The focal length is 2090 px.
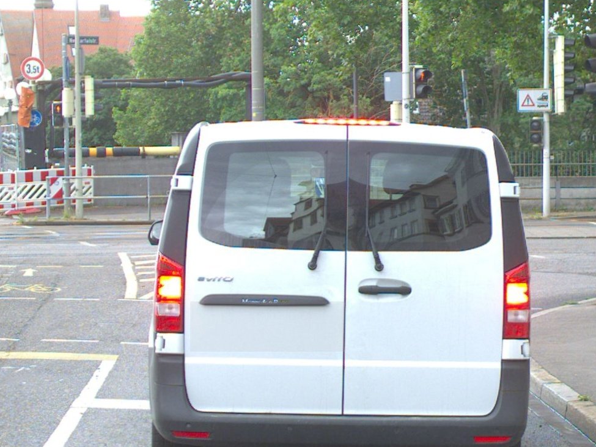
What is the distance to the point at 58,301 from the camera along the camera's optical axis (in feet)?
77.0

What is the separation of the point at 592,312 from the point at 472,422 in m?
13.1

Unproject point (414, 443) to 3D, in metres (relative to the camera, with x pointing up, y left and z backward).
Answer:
(-1.01, -0.54, -9.62)

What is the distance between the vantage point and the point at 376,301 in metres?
9.61

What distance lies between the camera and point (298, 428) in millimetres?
9672

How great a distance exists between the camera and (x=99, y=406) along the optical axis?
14.4 meters

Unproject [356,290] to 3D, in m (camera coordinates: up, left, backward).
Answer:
(-0.31, -0.27, -9.67)

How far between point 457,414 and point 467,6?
40368mm

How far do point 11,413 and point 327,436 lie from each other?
4.79 meters

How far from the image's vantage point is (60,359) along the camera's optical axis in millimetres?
17294

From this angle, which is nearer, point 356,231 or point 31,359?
point 356,231

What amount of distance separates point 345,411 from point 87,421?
4270mm

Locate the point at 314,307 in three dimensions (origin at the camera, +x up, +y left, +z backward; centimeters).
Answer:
(-39, -8, -968)

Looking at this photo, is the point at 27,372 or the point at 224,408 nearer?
the point at 224,408

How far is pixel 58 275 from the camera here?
90.4 ft

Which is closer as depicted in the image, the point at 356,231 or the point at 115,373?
the point at 356,231

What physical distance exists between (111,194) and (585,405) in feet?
130

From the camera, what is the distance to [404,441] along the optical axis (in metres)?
9.64

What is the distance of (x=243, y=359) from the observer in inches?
380

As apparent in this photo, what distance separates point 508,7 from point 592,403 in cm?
4174

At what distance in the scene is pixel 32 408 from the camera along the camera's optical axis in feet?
46.8
